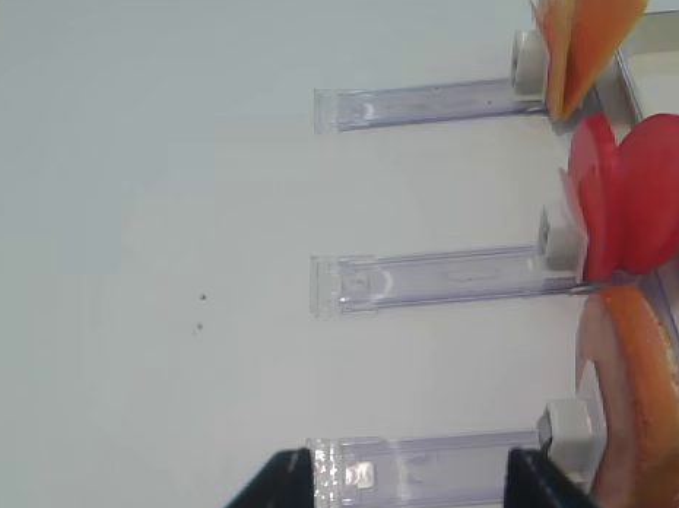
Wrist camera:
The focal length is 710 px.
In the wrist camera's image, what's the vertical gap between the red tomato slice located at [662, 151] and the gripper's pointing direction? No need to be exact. Measured in the wrist cam image, the red tomato slice located at [662, 151]'s vertical distance from the end effector's aim line is 0.02 m up.
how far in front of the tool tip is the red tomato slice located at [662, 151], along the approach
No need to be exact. The approach-axis offset between the TCP and the red tomato slice located at [662, 151] is 0.24 m.
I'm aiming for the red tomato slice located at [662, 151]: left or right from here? With respect to the fingers, the red tomato slice located at [662, 151] is located on the right.
